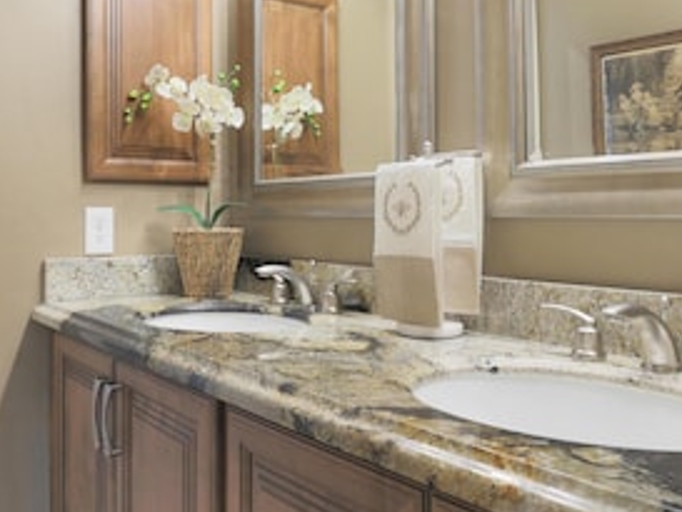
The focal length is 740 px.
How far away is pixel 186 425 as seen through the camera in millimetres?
1150

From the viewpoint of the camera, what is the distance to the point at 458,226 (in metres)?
1.36

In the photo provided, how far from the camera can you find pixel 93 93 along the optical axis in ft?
5.99

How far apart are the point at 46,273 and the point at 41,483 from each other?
523 mm

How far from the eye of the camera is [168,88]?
182 centimetres

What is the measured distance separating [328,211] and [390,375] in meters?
0.82

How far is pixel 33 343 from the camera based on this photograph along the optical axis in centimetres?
180

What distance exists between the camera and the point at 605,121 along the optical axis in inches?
47.0

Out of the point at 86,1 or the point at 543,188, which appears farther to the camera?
the point at 86,1

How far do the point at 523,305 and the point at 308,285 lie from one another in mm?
621

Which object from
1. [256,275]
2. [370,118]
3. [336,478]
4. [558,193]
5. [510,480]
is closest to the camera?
[510,480]

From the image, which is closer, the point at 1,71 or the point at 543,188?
the point at 543,188

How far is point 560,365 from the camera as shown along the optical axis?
107cm

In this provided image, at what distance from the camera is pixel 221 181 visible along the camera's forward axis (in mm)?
2101

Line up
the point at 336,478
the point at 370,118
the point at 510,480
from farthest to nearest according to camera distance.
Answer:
1. the point at 370,118
2. the point at 336,478
3. the point at 510,480

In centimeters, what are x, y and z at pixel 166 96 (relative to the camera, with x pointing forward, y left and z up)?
(183, 44, 41)

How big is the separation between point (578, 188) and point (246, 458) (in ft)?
2.25

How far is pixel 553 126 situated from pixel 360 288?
22.8 inches

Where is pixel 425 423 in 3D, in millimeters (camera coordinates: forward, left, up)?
(758, -85, -168)

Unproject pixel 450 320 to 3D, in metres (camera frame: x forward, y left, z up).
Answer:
(1.39, -0.20, -0.12)

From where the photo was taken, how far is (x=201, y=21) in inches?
78.9

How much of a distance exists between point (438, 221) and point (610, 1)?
1.49ft

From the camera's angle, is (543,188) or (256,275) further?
(256,275)
